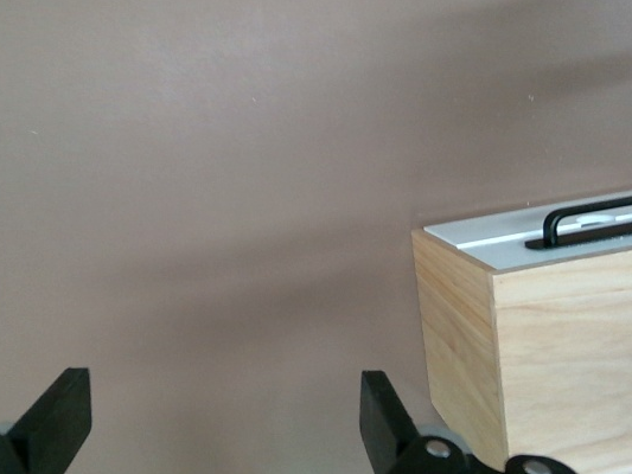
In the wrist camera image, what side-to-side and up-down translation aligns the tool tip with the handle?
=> 29.7 centimetres right, then 0.2 centimetres up
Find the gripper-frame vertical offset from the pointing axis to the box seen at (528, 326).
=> 6.8 centimetres down
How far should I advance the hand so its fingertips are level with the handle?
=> 28.4 centimetres
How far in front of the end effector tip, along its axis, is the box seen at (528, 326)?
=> 24.3 centimetres
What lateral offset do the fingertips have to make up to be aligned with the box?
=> 25.6 centimetres right
